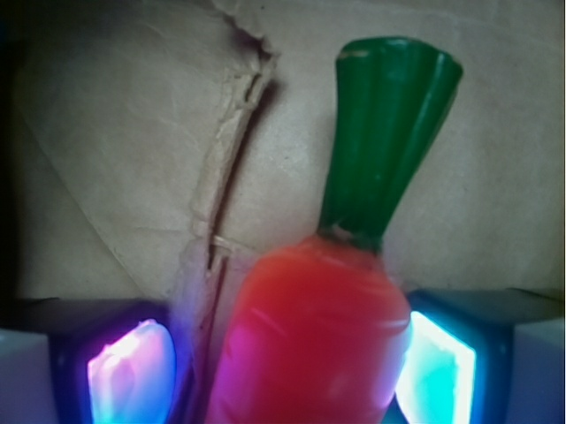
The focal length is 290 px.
distance from camera to the spot at pixel column 266, row 182 (cm)?
about 6.4 centimetres
What's the depth to the spot at pixel column 42, row 192 (cm)?
about 6.7 centimetres
Let me know the depth of the spot at pixel column 194, row 45. Answer in cm.
about 6.5 centimetres
How far into the scene is the spot at pixel column 500, row 166, counting from the camera (cm)?
about 6.1 centimetres
